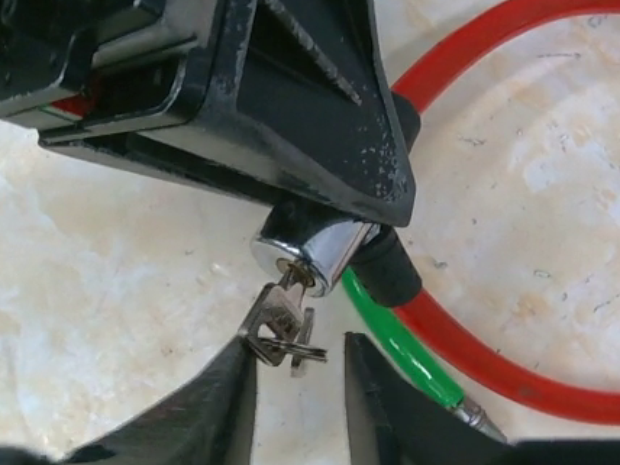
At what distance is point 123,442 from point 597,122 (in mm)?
234

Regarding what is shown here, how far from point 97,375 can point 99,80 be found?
14.8cm

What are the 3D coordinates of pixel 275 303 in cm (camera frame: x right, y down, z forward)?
(-0.8, 1.7, 13.4)

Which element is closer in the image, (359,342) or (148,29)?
(148,29)

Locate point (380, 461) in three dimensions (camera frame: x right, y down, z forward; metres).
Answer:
(0.009, 0.030, 0.073)

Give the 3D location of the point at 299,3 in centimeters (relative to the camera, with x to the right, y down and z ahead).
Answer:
(-0.2, -4.5, 11.4)

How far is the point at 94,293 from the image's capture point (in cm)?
21.6

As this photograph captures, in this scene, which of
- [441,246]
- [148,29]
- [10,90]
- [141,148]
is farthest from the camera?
[441,246]

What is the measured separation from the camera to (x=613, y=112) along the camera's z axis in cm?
24.3

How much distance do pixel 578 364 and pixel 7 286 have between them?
0.739 ft

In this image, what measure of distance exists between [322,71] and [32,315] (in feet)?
0.52

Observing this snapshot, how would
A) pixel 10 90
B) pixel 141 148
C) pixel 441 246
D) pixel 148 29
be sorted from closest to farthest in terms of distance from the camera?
pixel 148 29 → pixel 10 90 → pixel 141 148 → pixel 441 246

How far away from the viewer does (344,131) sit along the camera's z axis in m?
0.13

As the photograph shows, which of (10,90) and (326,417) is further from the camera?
(326,417)

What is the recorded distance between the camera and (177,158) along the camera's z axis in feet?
0.43

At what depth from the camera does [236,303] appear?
0.718 ft

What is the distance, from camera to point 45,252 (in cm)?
21.8

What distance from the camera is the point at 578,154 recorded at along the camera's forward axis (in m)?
0.24

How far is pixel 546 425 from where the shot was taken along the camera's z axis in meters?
0.22

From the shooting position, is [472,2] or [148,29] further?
[472,2]

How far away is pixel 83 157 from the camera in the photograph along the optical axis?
135 mm

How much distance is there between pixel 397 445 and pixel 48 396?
0.17 metres

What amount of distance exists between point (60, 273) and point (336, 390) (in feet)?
0.38
